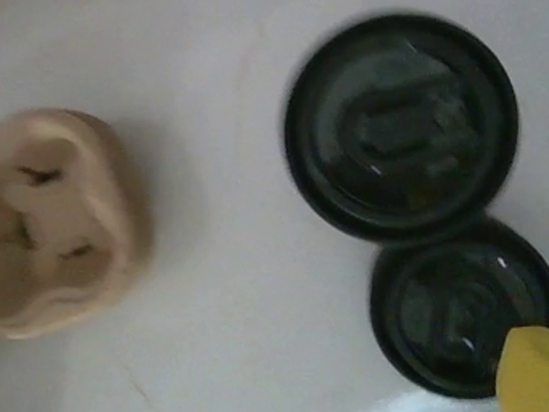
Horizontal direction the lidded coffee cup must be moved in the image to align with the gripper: left.
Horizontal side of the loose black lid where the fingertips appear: left
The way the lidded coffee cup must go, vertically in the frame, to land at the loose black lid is down.
